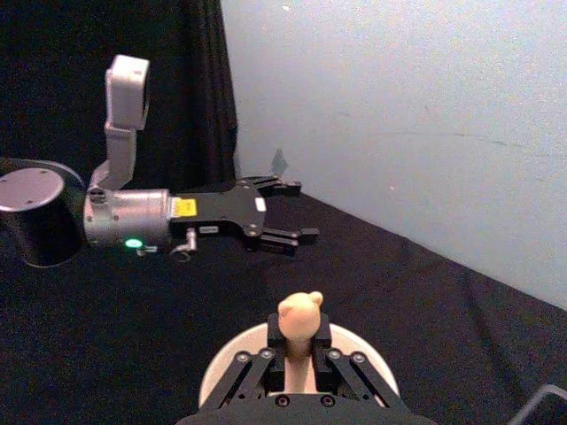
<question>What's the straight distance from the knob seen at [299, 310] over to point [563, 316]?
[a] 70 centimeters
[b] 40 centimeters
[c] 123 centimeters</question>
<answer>[b]</answer>
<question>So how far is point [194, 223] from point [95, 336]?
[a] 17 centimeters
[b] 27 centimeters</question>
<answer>[a]</answer>
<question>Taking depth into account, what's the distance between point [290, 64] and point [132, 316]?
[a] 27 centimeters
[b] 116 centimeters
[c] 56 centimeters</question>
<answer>[c]</answer>
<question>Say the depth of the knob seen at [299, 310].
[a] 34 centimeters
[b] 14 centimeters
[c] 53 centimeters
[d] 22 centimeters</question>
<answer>[b]</answer>
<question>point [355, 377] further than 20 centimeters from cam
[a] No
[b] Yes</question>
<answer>[a]</answer>
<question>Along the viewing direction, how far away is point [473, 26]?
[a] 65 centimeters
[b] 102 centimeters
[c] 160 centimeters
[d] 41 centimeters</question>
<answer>[d]</answer>
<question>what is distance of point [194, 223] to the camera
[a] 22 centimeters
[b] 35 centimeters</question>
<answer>[b]</answer>
